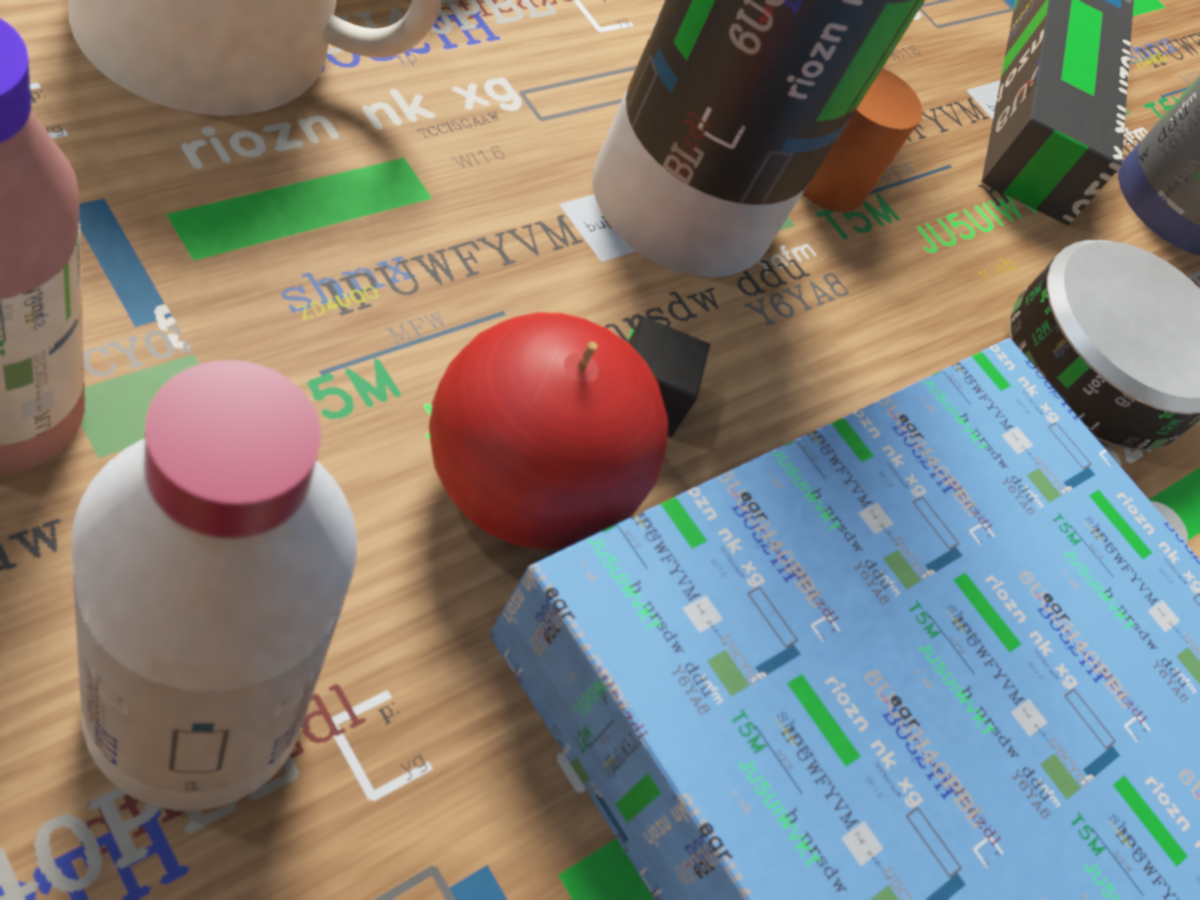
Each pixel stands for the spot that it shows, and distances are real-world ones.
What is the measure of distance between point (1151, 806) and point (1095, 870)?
0.031m

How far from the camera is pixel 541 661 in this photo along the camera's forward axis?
0.340m

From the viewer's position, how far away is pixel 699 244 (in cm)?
45.5

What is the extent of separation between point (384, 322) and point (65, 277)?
0.417 feet

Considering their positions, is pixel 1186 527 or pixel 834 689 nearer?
pixel 834 689

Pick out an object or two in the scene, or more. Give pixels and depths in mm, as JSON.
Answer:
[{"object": "bottle", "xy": [208, 587], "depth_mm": 228}, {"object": "can", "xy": [1115, 341], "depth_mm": 471}]

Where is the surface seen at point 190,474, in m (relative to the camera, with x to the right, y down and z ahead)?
(-0.070, 0.004, 0.212)

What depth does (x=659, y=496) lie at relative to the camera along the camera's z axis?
1.340ft

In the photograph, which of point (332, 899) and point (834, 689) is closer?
point (332, 899)

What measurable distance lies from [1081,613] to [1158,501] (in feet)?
0.425

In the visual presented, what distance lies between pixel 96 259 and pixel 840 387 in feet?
0.855

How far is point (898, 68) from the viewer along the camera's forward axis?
0.587 metres

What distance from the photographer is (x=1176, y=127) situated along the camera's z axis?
1.837ft

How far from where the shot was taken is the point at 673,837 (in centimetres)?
31.4

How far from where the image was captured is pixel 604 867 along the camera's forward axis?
0.336m

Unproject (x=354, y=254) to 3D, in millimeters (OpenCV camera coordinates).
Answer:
(-84, -67, 423)

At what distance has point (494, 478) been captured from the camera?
1.110 ft

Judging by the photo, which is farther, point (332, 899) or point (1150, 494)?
point (1150, 494)
